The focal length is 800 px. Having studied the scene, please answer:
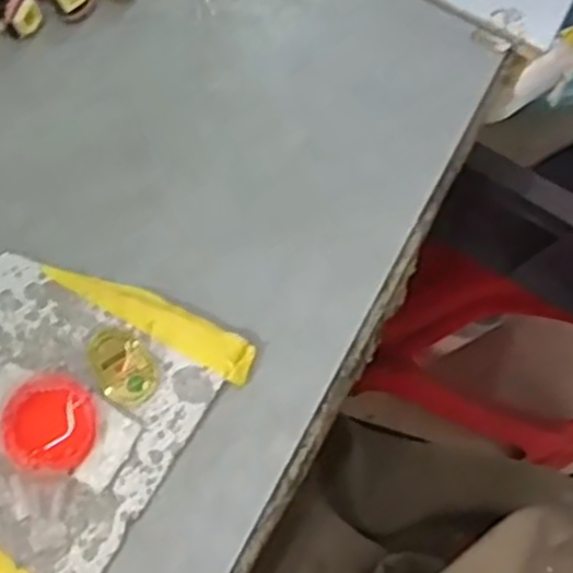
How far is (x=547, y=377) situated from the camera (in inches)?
45.38

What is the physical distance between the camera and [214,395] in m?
0.274

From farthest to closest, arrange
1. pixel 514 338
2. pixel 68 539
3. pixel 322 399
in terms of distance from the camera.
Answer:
pixel 514 338 > pixel 322 399 > pixel 68 539

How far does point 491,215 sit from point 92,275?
39.0cm

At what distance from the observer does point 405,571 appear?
423 millimetres

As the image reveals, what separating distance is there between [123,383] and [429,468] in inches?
9.41

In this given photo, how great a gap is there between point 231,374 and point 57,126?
0.113 meters

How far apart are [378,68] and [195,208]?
0.322 feet

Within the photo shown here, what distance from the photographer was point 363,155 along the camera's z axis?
31.4 cm

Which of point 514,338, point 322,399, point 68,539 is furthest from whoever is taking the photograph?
point 514,338

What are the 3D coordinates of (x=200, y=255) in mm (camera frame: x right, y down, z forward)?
(-32, -11, 288)

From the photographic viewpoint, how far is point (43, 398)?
0.254 metres

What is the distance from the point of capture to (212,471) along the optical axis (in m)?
0.266

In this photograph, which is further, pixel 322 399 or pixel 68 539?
pixel 322 399

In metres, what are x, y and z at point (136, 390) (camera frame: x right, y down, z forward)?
(-0.051, 0.035, 0.267)

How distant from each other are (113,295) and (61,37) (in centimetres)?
10.9

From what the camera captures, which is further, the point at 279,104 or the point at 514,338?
the point at 514,338

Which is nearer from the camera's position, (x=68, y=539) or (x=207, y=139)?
(x=68, y=539)

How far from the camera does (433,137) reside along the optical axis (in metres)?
0.326

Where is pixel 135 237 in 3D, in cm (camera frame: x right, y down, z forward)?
(-5.5, -1.8, 28.5)

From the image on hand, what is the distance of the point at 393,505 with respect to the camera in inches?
17.64

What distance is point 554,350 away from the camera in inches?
44.62

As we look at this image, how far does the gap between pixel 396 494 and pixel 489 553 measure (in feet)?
0.379
